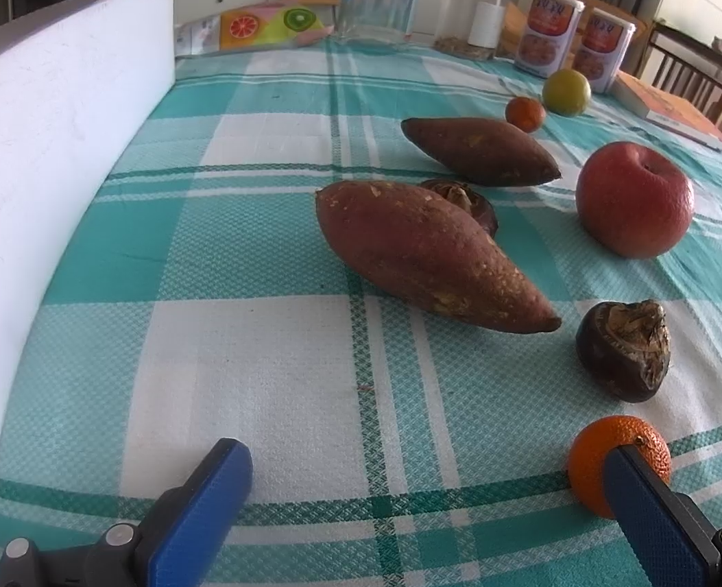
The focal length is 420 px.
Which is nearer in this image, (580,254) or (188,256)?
(188,256)

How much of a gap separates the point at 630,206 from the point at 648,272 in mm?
49

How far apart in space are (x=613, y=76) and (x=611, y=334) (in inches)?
20.05

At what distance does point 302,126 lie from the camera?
0.261 meters

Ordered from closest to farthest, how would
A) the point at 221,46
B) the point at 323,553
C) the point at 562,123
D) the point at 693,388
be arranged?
the point at 323,553 < the point at 693,388 < the point at 562,123 < the point at 221,46

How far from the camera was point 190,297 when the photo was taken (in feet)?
0.505

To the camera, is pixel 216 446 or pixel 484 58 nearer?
pixel 216 446

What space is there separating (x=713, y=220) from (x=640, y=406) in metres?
0.258

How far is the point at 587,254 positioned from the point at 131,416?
0.215 metres

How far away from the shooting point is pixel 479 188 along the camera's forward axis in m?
0.231

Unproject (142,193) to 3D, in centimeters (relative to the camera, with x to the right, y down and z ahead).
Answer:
(-11.7, -5.4, 20.0)

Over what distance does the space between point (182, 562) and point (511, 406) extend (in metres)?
0.112

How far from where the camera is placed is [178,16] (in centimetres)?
206.3

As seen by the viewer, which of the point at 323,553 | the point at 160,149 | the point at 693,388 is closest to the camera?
the point at 323,553

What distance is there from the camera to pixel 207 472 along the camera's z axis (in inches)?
3.64

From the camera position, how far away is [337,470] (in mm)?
115

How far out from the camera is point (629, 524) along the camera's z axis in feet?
0.255

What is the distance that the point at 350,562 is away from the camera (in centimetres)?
9.6

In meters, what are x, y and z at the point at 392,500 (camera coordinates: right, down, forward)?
(0.008, 0.058, 0.109)

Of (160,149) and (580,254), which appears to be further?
(160,149)

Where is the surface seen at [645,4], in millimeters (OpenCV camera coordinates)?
(1507, -1715, 1579)

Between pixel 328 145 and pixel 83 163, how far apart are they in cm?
14.2

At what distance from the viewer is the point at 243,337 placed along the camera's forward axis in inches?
5.67
